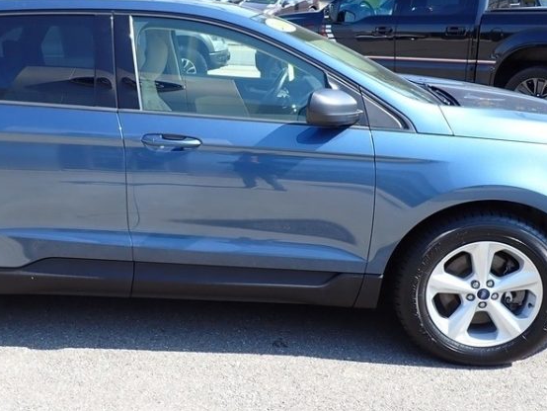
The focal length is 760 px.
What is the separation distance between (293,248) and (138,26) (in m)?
1.37

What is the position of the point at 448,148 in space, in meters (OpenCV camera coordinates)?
(0.82, -0.27, 3.67)

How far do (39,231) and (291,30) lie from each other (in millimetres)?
1687

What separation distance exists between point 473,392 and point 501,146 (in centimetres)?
116

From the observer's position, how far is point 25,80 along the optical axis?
370cm

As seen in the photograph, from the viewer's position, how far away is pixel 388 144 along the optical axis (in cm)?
366

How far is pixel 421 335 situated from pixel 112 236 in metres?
1.60

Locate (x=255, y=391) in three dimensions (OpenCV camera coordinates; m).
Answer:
(-0.09, 0.86, 3.56)

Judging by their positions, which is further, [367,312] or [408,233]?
[367,312]

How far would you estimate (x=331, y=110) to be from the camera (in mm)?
3551

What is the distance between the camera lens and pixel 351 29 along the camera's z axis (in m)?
10.5

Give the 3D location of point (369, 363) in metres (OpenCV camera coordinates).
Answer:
(0.47, 0.78, 3.88)

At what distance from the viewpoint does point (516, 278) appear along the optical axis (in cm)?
377

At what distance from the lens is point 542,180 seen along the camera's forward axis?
369 cm

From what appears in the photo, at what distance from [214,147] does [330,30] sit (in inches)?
302

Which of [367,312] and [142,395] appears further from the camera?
[367,312]

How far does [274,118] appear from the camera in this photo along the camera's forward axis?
3696mm

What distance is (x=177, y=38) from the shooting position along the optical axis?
3857 mm

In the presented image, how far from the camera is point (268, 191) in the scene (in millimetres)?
3652

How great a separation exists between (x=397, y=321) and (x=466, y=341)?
529 millimetres
